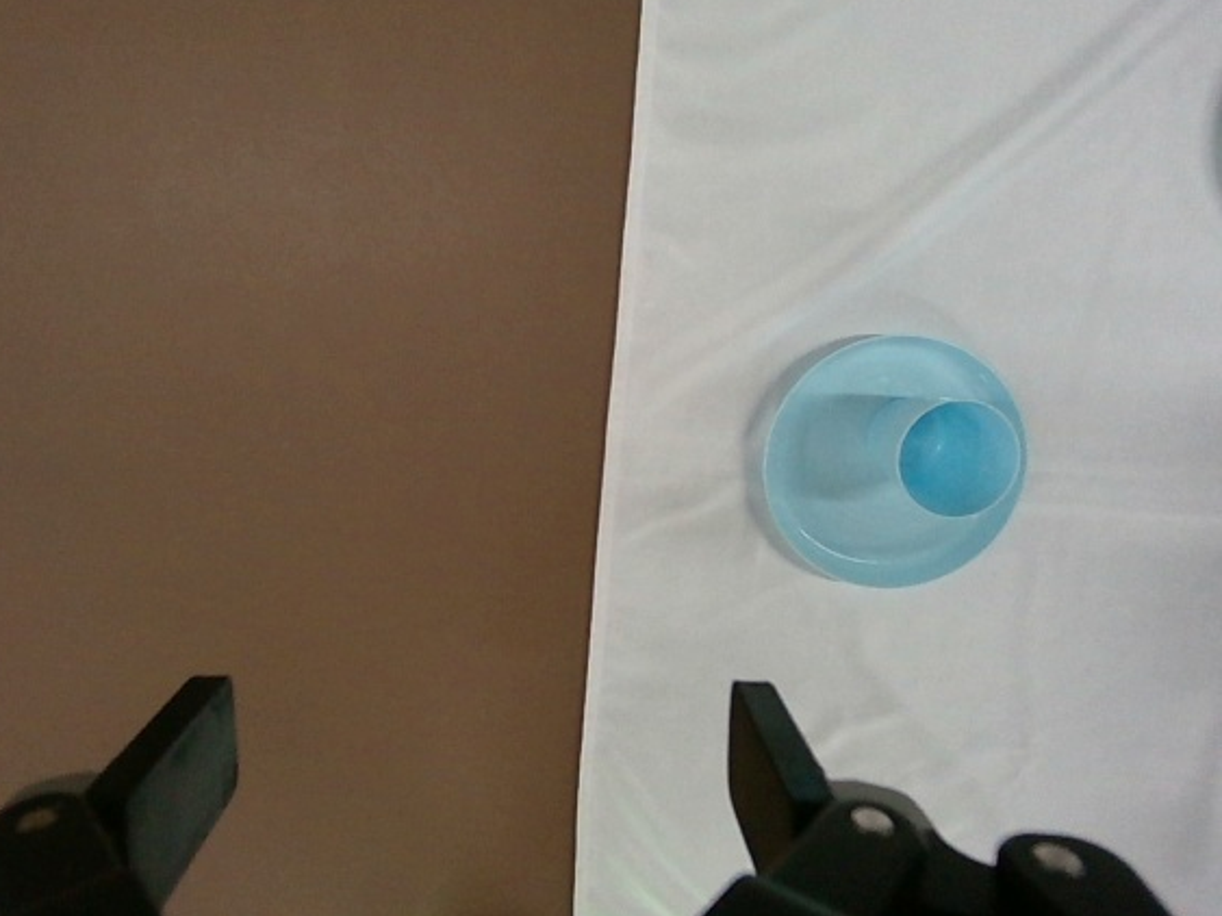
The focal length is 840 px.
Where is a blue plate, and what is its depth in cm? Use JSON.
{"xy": [871, 537], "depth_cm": 61.9}
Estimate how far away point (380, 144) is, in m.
0.592
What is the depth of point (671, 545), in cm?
63.1
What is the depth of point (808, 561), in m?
0.622
